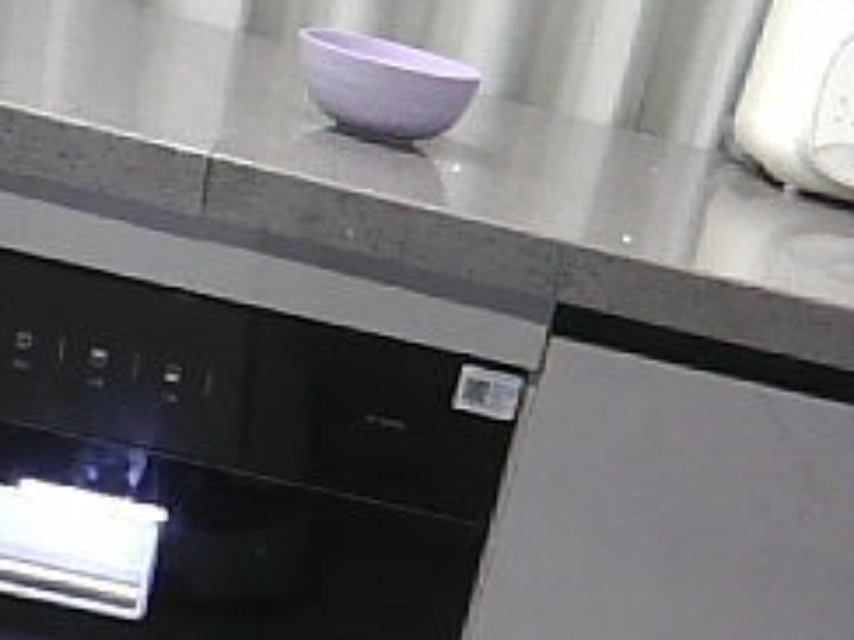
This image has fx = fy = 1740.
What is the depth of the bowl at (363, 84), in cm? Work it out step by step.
Real span ≈ 11.8 cm
Endpoints: (301, 69), (464, 110)
Apparent span = √((464 − 301)² + (110 − 69)²) = 168 px
Depth = focal length × real span ÷ apparent span = 1740 × 11.8 ÷ 168 = 122.2 cm
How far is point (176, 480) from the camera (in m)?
1.159
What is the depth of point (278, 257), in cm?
109.7
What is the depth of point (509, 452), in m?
1.155
